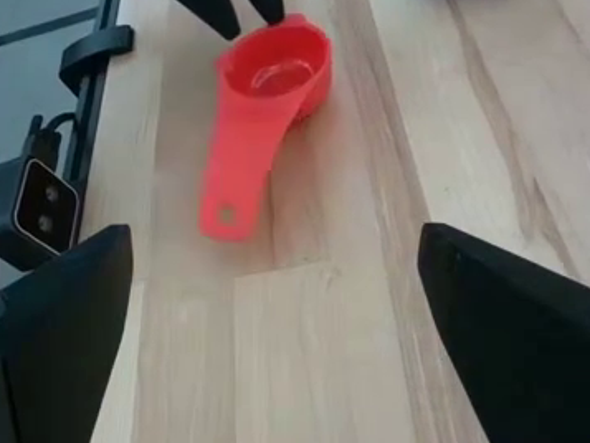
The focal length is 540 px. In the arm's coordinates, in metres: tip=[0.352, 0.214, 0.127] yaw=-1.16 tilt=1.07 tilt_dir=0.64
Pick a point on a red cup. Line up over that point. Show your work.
Red cup: at (276, 68)
Where the gripper would land: (379, 395)
Gap right in the picture ≈ -0.024 m
Gap up in the picture ≈ 0.171 m
Picture right, in the arm's axes = (cos(yaw), sin(yaw)) = (cos(-1.16), sin(-1.16)) = (0.399, -0.917)
Picture up, in the arm's axes = (-sin(yaw), cos(yaw)) = (0.917, 0.399)
Move = gap right · picture right + gap up · picture up = -0.024 · (0.399, -0.917) + 0.171 · (0.917, 0.399) = (0.147, 0.090) m
Target = tip + move = (0.352, 0.214) + (0.147, 0.090) = (0.499, 0.304) m
Distance to move = √(0.147² + 0.090²) = 0.172 m
Lined up to begin with (within 0.02 m)? 0.172 ≥ 0.02, so no
